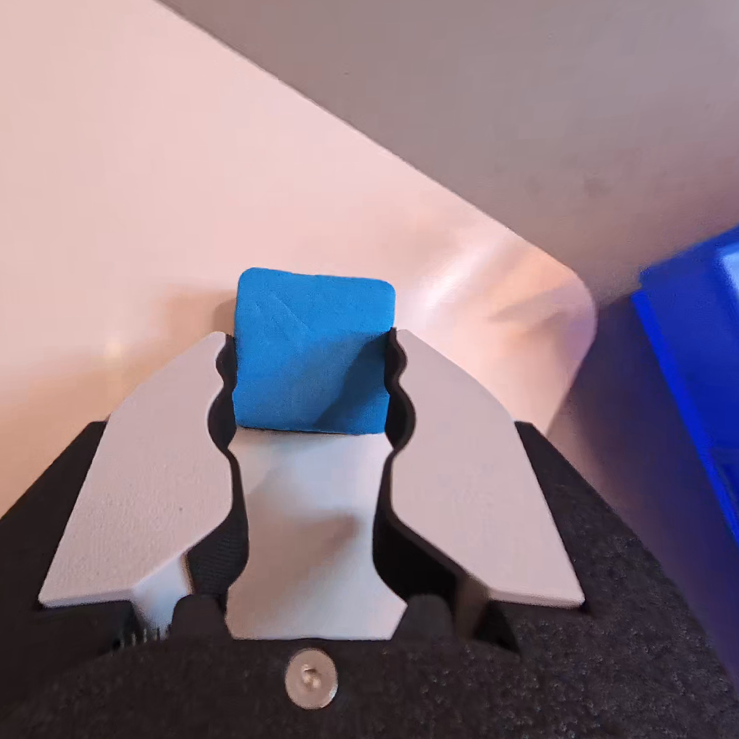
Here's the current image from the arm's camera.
Compute the depth of the surface at (x=84, y=324) in camera coordinates.
Answer: Estimated at 0.138 m.
The surface at (x=632, y=218): how much farther than the surface at (x=406, y=286)?
Answer: I'd say 0.027 m.
Based on this photo, what's the distance between the surface at (x=566, y=339) and the surface at (x=632, y=218)?
Answer: Around 0.060 m.
